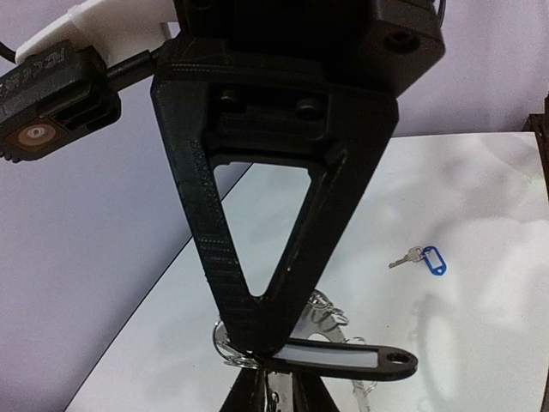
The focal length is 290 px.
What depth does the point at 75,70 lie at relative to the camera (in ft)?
0.223

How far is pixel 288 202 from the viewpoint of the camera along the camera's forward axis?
603 millimetres

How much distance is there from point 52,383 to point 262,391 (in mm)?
719

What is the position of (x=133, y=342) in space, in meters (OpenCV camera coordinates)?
(-0.277, 0.272, 0.507)

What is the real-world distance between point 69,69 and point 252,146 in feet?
0.205

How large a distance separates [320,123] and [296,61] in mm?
17

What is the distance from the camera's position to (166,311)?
1.756ft

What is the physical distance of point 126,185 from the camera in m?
0.600

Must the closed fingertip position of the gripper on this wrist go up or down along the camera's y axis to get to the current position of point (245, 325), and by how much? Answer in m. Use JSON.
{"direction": "up", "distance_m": 0.022}

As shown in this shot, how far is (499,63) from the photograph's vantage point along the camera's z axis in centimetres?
38.7

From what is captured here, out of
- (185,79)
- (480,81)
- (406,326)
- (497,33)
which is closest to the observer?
(185,79)

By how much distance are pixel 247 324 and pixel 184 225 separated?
2.201ft

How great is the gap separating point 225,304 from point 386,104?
0.222 ft

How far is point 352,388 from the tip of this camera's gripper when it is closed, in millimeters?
245

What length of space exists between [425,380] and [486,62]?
21.25 inches

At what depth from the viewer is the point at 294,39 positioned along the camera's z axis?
63 mm

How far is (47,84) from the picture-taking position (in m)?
0.066

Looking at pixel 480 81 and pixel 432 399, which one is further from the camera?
pixel 480 81

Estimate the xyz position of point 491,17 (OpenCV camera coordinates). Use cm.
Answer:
(38.8, -33.3, 33.8)

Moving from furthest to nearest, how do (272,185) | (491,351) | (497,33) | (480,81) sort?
(272,185) → (480,81) → (497,33) → (491,351)

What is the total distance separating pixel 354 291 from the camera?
37.2 cm

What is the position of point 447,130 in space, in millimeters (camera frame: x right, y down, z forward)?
(389, -171, 555)

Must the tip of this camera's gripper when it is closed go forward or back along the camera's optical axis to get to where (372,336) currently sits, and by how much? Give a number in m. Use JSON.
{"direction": "forward", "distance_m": 0.217}

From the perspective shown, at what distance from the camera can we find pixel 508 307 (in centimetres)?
23.9

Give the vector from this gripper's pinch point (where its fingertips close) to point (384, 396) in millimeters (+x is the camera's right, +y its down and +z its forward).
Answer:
(117, 144, 157)

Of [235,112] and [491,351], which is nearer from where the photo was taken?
[235,112]

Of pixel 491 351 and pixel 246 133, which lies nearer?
pixel 246 133
